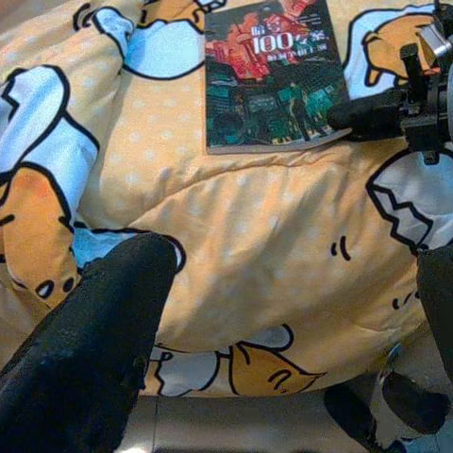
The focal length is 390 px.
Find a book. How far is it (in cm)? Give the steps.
Pixel: (274, 68)
Opposite edges: (206, 79), (342, 72)
Size in the image = sqrt((342 - 206)**2 + (79 - 72)**2) = 136 px
Real size ~ 14.0 cm
Depth = focal length * real size / size in the image = 390 * 14.0 / 136 = 40.1 cm
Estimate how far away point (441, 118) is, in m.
0.286
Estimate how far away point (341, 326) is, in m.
0.474
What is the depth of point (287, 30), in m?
0.424
